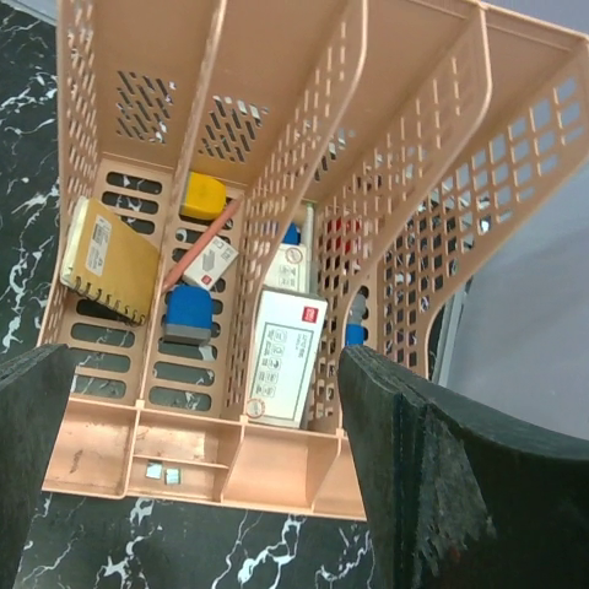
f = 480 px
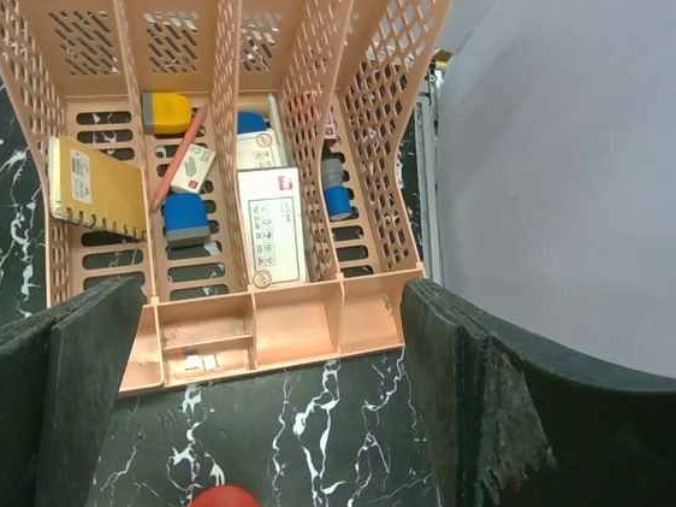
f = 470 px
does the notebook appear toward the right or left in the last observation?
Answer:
left
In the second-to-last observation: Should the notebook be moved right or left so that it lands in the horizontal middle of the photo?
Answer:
right
